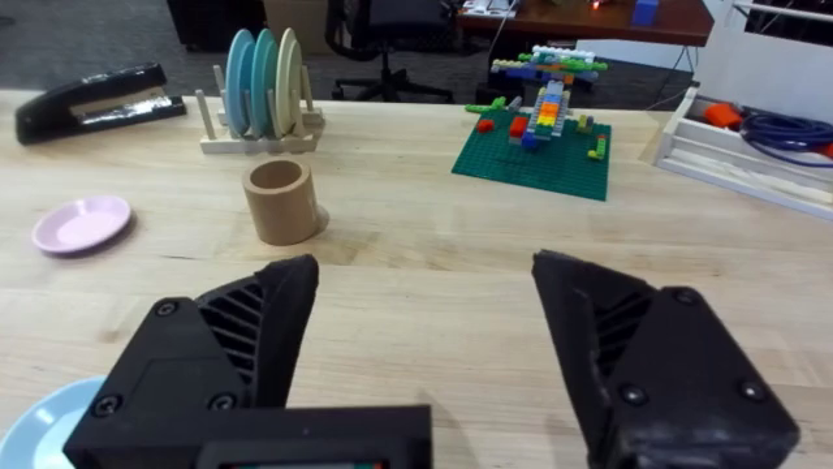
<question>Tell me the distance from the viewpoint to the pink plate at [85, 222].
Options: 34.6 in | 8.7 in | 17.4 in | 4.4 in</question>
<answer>17.4 in</answer>
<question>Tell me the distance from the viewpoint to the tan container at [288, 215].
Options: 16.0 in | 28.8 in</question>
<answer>16.0 in</answer>
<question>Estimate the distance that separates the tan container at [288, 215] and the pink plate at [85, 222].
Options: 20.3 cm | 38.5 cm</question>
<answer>20.3 cm</answer>
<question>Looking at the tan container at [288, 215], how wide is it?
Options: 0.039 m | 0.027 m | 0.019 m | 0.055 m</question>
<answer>0.055 m</answer>
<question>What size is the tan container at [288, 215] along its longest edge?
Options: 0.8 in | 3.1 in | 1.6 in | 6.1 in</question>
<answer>3.1 in</answer>
